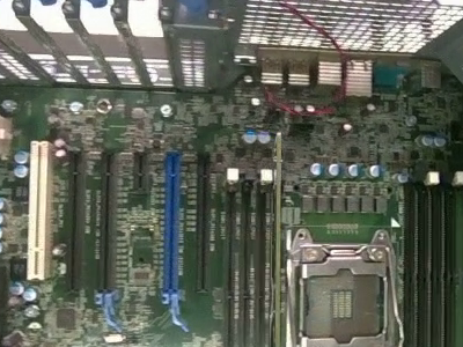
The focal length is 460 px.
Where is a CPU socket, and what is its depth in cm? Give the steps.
Position in the image: (344, 324)
Edges: (288, 297), (396, 297)
Size in the image = 396 − 288 = 108 px
Physical size ≈ 7.5 cm
Distance from the camera = focal length × physical size ÷ size in the image = 460 × 7.5 ÷ 108 = 31.9 cm
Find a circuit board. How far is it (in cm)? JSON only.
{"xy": [148, 297], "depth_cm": 29.5}
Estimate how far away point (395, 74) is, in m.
0.310
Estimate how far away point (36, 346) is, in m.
0.286
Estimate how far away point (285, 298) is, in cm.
30.4
